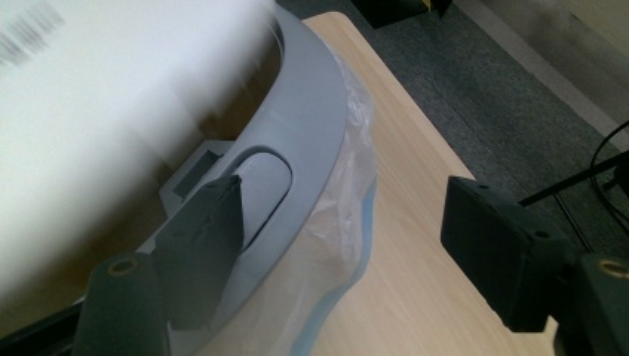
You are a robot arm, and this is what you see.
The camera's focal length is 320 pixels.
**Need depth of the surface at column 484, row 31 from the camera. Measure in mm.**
1448mm

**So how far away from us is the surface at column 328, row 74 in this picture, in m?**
0.139m

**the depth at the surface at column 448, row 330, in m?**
0.324m

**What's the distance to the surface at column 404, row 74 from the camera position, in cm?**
131.7cm

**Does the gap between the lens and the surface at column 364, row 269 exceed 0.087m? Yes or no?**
Yes

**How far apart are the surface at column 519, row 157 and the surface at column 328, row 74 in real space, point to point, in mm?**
1276mm

